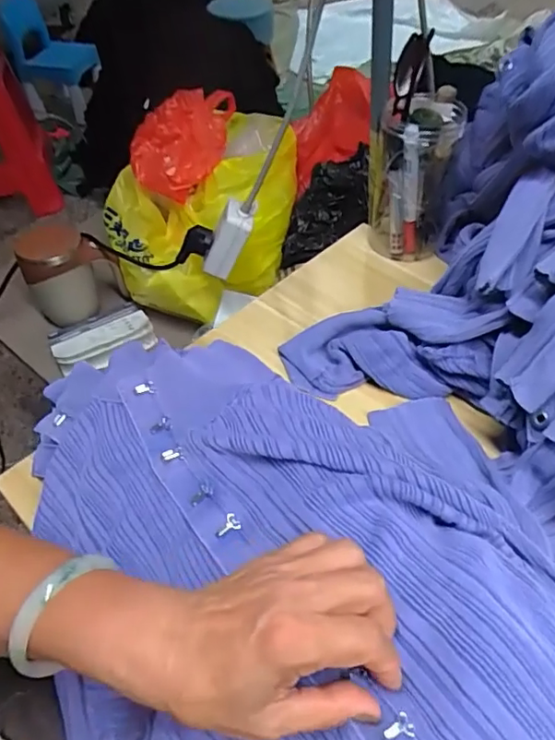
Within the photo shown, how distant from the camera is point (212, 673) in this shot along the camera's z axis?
0.253m

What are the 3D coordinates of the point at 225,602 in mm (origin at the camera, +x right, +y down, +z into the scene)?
(-26, 116, 275)

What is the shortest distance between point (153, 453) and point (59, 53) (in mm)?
1924

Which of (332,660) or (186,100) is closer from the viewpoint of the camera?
(332,660)

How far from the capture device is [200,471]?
1.287ft

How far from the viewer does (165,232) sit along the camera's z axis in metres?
0.788

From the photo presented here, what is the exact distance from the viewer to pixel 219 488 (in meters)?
0.383

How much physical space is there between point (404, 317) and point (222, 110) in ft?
1.752

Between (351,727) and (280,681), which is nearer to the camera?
(280,681)

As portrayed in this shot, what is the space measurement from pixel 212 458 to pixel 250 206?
14.40 inches

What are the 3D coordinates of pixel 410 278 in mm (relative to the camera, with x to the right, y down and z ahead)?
(152, -104, 628)

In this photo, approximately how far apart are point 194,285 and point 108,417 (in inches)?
13.09

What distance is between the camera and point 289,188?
0.794m

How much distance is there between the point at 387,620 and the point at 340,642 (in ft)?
0.134

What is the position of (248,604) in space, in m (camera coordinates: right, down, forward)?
(-0.014, 0.114, 0.267)

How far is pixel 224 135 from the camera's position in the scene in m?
0.810

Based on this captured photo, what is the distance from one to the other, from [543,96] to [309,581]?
13.58 inches

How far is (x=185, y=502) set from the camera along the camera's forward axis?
0.389 meters

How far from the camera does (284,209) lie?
2.598ft

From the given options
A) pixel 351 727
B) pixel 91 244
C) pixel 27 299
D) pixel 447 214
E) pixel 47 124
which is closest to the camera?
pixel 351 727

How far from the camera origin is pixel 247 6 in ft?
6.350

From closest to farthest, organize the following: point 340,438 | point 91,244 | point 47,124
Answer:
point 340,438 → point 91,244 → point 47,124

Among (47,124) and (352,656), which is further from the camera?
(47,124)
